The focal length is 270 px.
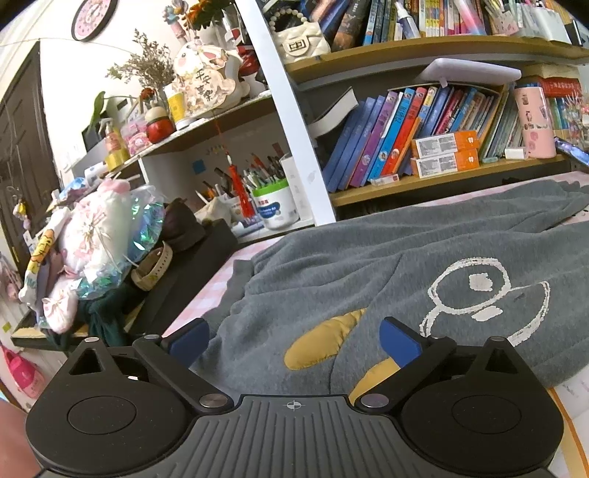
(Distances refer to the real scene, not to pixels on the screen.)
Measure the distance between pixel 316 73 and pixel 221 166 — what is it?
1.412ft

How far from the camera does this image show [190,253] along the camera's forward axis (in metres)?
0.456

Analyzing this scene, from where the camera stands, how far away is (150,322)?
1.078 ft

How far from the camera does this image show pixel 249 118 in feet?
2.245

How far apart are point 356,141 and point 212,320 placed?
45.4cm

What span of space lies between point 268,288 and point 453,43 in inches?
22.41

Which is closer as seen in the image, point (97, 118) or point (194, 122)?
point (194, 122)

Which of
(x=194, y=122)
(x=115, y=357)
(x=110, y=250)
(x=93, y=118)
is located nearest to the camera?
(x=115, y=357)

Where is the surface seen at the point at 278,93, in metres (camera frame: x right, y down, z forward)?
(-0.031, -0.288, 0.434)

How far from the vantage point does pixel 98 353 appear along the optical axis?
0.227ft

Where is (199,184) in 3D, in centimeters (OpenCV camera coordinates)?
(-30.8, -22.2, 82.7)

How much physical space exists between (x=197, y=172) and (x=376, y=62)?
2.036ft

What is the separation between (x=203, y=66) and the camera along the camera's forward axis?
0.423m

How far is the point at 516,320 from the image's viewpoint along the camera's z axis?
143 mm

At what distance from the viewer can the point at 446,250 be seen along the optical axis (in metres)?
0.214

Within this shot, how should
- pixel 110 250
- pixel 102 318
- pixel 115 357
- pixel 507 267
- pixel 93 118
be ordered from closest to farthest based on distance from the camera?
pixel 115 357
pixel 507 267
pixel 102 318
pixel 110 250
pixel 93 118

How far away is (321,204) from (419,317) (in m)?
0.351

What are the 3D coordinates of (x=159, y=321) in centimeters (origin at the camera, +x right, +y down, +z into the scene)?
(-18.6, 9.3, 33.6)

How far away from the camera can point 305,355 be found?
0.607 ft

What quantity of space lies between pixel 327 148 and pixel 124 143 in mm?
540

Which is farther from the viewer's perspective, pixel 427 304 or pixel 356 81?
pixel 356 81

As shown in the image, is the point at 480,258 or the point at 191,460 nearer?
the point at 191,460

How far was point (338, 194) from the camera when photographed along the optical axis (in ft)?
1.802
